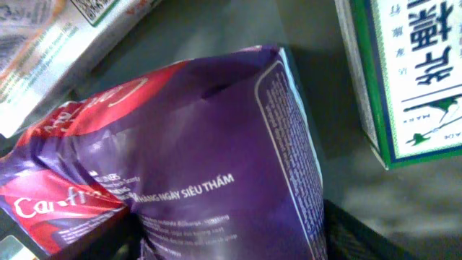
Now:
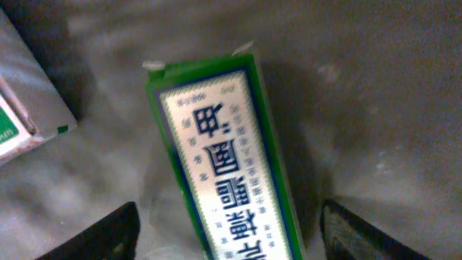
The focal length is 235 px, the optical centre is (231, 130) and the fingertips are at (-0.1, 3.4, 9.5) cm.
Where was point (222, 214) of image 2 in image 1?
[405, 15]
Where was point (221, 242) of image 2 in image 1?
[396, 55]
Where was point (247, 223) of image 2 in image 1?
[437, 24]
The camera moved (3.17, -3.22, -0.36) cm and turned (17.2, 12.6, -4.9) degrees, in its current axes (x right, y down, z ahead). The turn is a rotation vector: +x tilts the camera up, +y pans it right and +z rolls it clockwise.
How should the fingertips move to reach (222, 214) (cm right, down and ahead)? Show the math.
In image 1: (405, 15)
Lens distortion: small
Corrected for the turn = (405, 15) rotated by (-17.2, -12.6, 4.9) degrees = (330, 112)
Shift in x = 330 − 222 = 108 px
Pixels from centre = 330 − 231 = 99 px
Depth = (focal length × move right − pixels from centre × move ahead) / shift = (235 × 3.17 − 99 × (-0.36)) / 108 = (744.95 − (-35.64)) / 108 = 780.59 / 108 = 7.2 cm
Right of the camera = (x − centre x) × depth / focal length = (222 − 231) × 7.2 / 235 = -0.3 cm
Down from the camera = (y − centre y) × depth / focal length = (214 − 130) × 7.2 / 235 = 2.6 cm
From the fingertips = (right, down, depth) − fingertips = (-0.3, 2.6, 7.2) − (-0.1, 3.4, 9.5) = (-0.2, -0.8, -2.3) cm
Would closing now pinch that exact spot? maybe
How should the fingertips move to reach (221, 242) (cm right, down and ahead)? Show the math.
In image 1: (396, 55)
Lens distortion: small
Corrected for the turn = (396, 55) rotated by (-17.2, -12.6, 4.9) degrees = (326, 142)
Shift in x = 326 − 221 = 105 px
Pixels from centre = 326 − 231 = 95 px
Depth = (focal length × move right − pixels from centre × move ahead) / shift = (235 × 3.17 − 95 × (-0.36)) / 105 = (744.95 − (-34.2)) / 105 = 779.15 / 105 = 7.4 cm
Right of the camera = (x − centre x) × depth / focal length = (221 − 231) × 7.4 / 235 = -0.3 cm
Down from the camera = (y − centre y) × depth / focal length = (242 − 130) × 7.4 / 235 = 3.5 cm
From the fingertips = (right, down, depth) − fingertips = (-0.3, 3.5, 7.4) − (-0.1, 3.4, 9.5) = (-0.2, 0.1, -2.1) cm
Would closing now pinch that exact spot? yes
